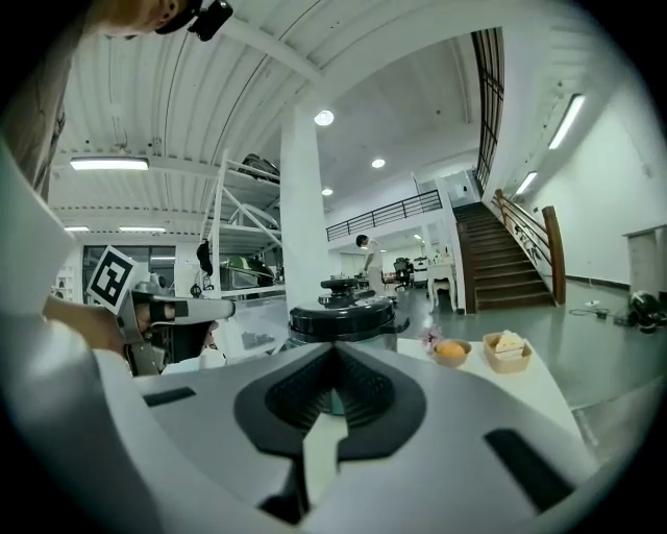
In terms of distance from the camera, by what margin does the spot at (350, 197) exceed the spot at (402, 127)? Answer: 3.84 m.
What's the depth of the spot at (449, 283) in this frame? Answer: 2.32 m.
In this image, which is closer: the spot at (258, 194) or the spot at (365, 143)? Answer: The spot at (258, 194).
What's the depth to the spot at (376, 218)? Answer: 6.90 m.
